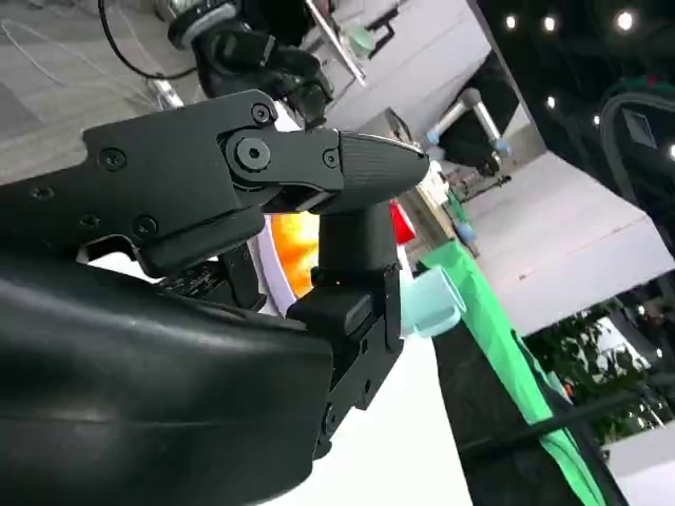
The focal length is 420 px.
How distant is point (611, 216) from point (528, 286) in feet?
1.934

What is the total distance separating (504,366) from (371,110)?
2.553 metres

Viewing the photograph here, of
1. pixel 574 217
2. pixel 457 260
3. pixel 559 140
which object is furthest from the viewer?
pixel 559 140

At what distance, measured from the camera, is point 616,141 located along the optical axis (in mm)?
3540

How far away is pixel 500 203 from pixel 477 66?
0.988m

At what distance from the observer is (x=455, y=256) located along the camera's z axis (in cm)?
119.9

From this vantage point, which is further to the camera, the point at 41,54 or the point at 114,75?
the point at 114,75

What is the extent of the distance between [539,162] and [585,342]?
5.876ft

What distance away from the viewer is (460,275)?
1134 mm

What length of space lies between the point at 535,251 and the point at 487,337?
5.649 feet

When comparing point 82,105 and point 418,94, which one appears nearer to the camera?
point 82,105

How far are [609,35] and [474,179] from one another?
1531mm

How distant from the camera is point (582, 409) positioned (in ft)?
2.352

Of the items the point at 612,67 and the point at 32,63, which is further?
the point at 612,67

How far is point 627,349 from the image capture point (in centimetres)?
345.5

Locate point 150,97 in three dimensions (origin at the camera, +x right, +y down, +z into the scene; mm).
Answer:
(-726, -621, 1593)

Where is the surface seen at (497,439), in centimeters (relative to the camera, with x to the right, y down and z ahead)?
(29.2, 33.4, 75.0)

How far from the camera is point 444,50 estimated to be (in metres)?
2.845

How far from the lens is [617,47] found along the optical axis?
9.760ft

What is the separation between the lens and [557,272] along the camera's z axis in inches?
93.59

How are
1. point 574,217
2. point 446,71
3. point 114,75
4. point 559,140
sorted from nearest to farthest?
1. point 114,75
2. point 574,217
3. point 446,71
4. point 559,140

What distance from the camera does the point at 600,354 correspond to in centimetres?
355.0

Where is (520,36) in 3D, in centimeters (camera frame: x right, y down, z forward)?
(138.1, -167.1, 309.1)
